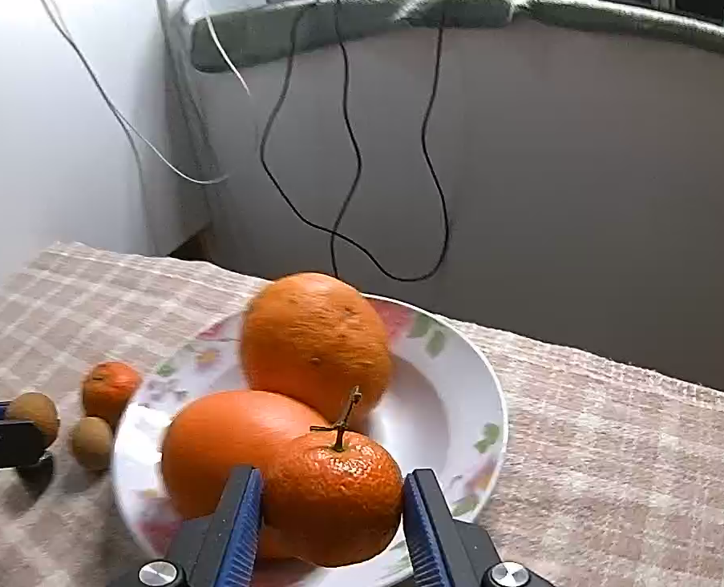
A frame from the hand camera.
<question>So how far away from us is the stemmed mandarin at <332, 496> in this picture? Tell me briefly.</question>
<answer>Somewhere near 10.7 centimeters.</answer>
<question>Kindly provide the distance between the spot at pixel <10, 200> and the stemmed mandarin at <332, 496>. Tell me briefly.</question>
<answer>approx 53.9 centimeters</answer>
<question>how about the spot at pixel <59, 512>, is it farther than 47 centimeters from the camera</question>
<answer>No.</answer>
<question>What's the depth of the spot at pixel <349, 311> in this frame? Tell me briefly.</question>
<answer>Roughly 22.0 centimeters from the viewpoint.</answer>
